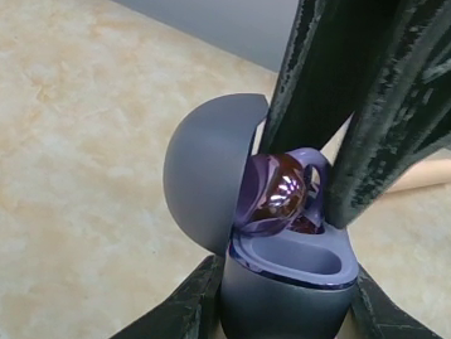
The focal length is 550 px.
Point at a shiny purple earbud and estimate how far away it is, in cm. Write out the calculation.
Position in the image: (281, 194)
Edges: (276, 233), (287, 153)
Apparent size = √((287 - 276)² + (233 - 153)²) = 81 px
True size ≈ 1.7 cm
Distance from the camera = focal length · true size / apparent size = 550 · 1.7 / 81 = 11.5 cm
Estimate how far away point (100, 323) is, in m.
0.42
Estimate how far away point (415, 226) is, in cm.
62.9
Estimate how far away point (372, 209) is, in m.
0.62
